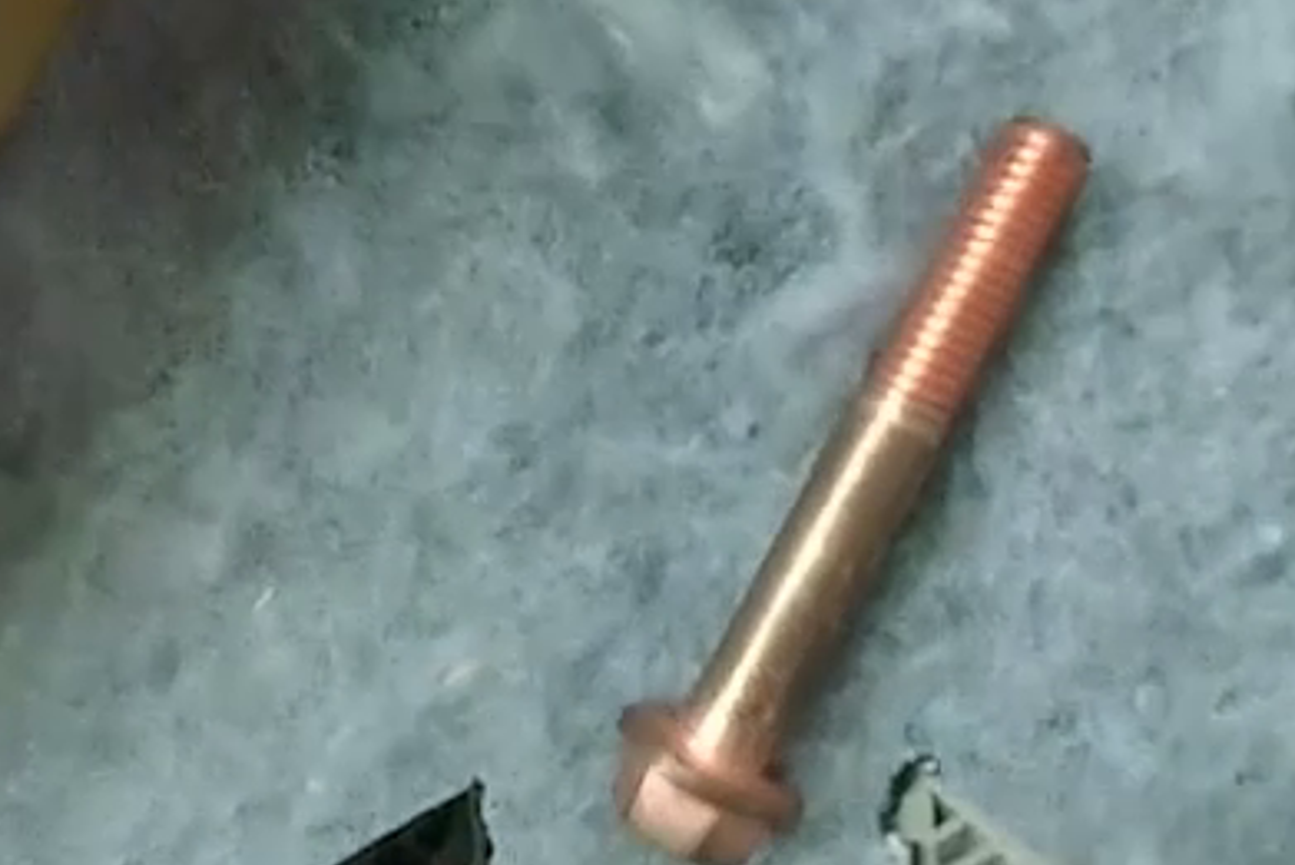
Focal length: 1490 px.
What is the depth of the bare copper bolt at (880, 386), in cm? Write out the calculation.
Real size ~ 7.4 cm
Opposite edges: (673, 849), (993, 136)
Size in pixels = sqrt((993 - 673)**2 + (849 - 136)**2) = 782 px
Distance from the camera = focal length * real size / size in pixels = 1490 * 7.4 / 782 = 14.1 cm
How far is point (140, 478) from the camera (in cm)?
15.6
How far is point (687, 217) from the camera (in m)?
0.144
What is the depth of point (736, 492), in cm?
15.0
